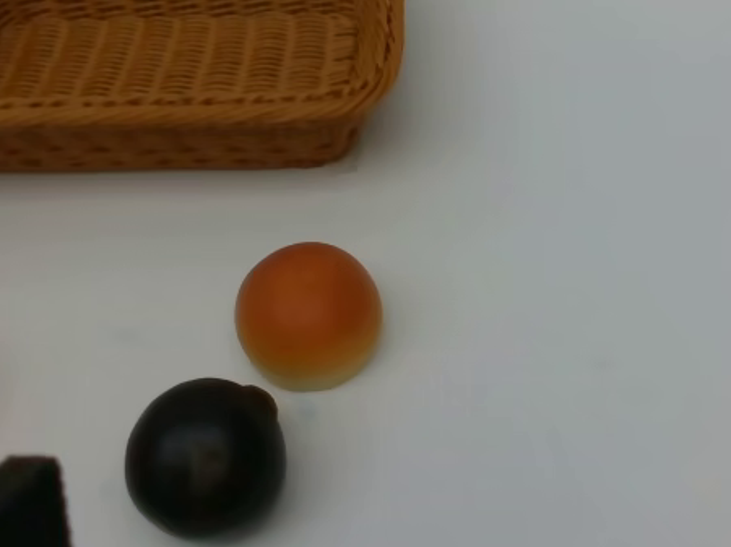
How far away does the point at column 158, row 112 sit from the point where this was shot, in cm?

~49.2 centimetres

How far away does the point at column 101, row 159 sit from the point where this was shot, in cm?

~54.7 centimetres

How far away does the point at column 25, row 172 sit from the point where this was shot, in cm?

~56.2 centimetres

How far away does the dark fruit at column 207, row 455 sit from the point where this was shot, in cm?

~37.6 centimetres

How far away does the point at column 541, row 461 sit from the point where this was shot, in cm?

~42.1 centimetres

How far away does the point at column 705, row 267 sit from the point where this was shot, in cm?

~48.4 centimetres

